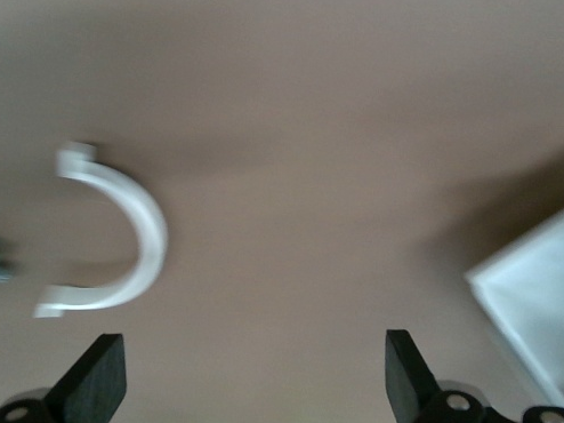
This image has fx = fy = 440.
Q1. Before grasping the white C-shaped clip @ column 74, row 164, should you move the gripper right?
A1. No.

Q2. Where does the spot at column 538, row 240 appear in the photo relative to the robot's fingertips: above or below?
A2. Above.

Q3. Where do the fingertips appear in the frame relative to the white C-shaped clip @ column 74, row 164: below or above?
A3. Below.

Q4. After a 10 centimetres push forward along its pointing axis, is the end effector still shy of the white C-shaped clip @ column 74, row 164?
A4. Yes.

